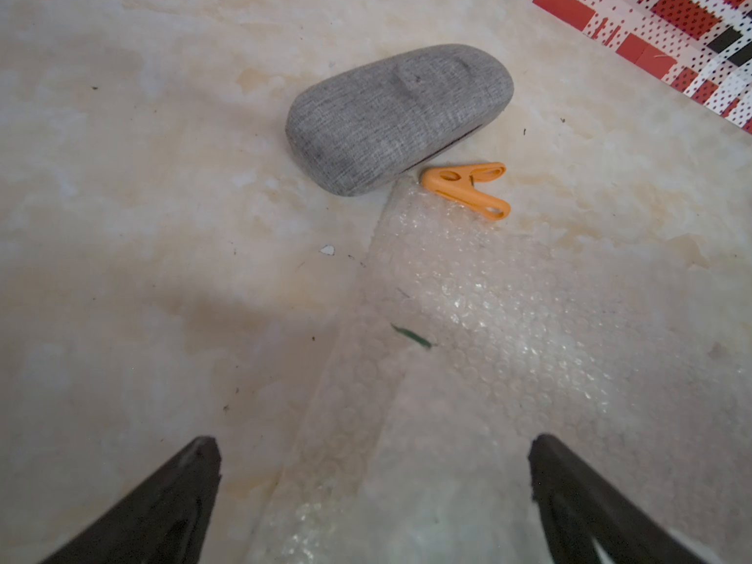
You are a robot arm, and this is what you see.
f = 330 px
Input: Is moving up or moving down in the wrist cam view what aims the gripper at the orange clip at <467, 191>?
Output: Up from the camera's view.
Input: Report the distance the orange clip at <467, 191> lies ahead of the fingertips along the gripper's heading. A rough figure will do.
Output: Still 139mm.
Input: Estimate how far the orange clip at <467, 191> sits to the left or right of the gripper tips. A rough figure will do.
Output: My estimate is 59mm to the right.
